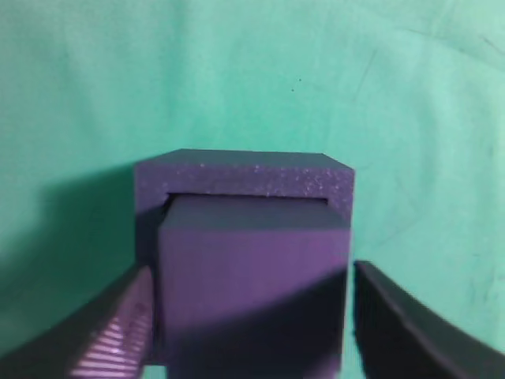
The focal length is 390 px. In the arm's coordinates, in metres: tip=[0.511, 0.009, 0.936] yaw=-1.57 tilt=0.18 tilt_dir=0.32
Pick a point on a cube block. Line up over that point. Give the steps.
Cube block: at (252, 261)
Spot straight below the gripper: (250, 256)
Error right in the image ~ 0.001 m
Error up in the image ~ 0.007 m
Image right, in the arm's axes = (cos(yaw), sin(yaw)) = (cos(-1.57), sin(-1.57)) = (0.001, -1.000)
Image up, in the arm's axes = (-sin(yaw), cos(yaw)) = (1.000, 0.001)
Move = error right * image right + error up * image up = 0.001 * (0.001, -1.000) + 0.007 * (1.000, 0.001) = (0.007, -0.001) m
Goal = tip + move = (0.511, 0.009) + (0.007, -0.001) = (0.518, 0.008) m
Distance to move = sqrt(0.007**2 + (-0.001)**2) = 0.007 m
Already lined up (within 0.02 m)? 0.007 < 0.02, so yes
